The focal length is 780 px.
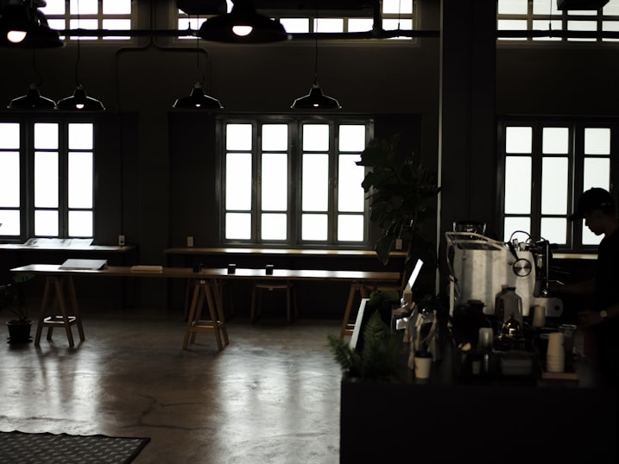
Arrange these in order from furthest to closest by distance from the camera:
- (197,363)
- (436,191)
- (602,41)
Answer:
(602,41) → (197,363) → (436,191)

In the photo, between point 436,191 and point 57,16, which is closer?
point 436,191

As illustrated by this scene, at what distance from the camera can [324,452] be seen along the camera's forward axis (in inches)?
207

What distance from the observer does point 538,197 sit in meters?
10.7

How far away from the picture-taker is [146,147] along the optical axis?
1111 cm

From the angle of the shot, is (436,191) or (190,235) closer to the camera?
(436,191)

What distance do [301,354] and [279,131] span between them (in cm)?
397

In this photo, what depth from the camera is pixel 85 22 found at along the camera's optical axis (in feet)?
37.5

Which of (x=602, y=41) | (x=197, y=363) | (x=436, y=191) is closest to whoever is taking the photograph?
(x=436, y=191)

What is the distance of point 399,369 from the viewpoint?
12.4 feet

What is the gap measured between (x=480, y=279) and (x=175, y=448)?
241 cm

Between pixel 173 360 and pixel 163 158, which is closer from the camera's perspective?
pixel 173 360

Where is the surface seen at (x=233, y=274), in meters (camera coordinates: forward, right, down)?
(9.07, -0.87, 0.49)

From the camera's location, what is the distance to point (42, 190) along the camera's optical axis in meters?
11.6

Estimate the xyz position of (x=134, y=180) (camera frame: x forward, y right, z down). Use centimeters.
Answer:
(1128, -249, -73)

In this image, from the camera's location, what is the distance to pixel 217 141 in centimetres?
1122

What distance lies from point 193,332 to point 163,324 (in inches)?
59.4

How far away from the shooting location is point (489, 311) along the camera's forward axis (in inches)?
174

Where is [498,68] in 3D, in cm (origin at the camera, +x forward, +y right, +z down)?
(1047, 256, -221)

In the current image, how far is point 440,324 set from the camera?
500 cm

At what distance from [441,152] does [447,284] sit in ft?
3.23

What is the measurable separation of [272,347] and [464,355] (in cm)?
527

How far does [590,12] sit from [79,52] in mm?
7053
